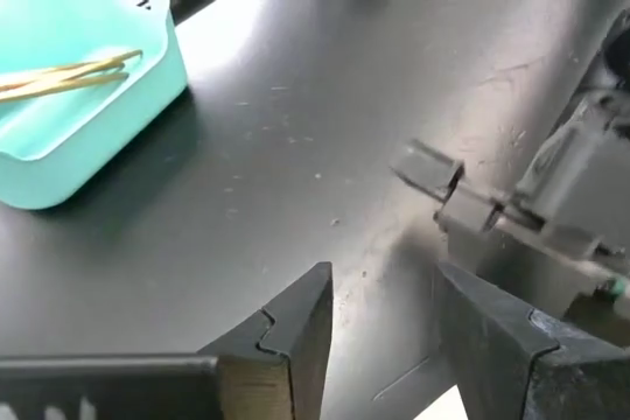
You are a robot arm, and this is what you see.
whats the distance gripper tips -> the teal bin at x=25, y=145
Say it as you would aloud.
thirty-six centimetres
